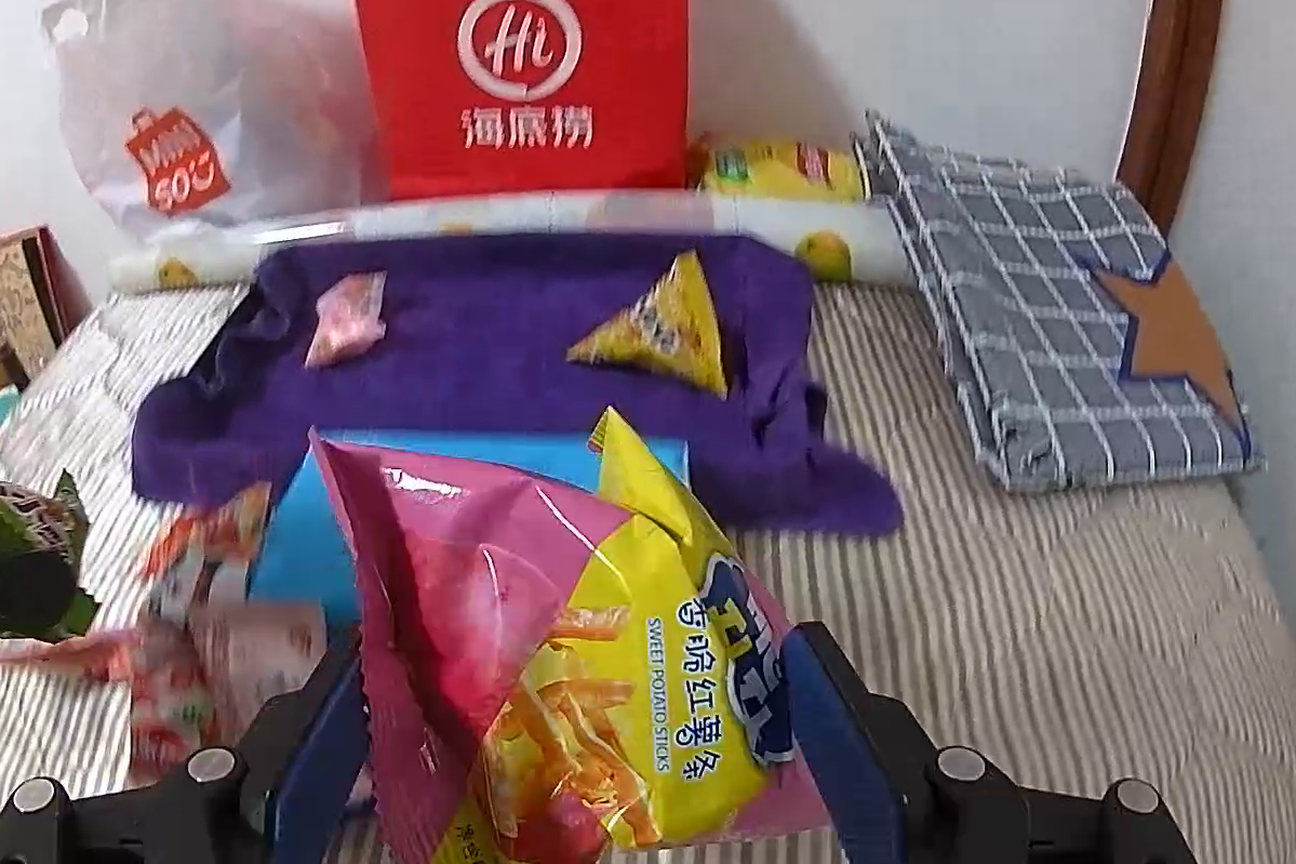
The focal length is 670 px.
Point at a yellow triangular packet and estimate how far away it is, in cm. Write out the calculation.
Position in the image: (659, 334)
Edges: (648, 370), (677, 256)
Size in the image = sqrt((677 - 648)^2 + (370 - 256)^2) = 118 px
Physical size ≈ 6.2 cm
Depth = focal length * physical size / size in the image = 670 * 6.2 / 118 = 35.2 cm
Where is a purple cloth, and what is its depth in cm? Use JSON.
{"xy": [486, 367], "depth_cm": 37.3}
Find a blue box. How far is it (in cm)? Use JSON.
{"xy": [306, 540], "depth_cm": 22.3}
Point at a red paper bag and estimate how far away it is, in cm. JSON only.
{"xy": [519, 42], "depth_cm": 38.0}
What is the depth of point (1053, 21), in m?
0.382
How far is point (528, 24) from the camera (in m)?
0.370
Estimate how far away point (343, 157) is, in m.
0.468
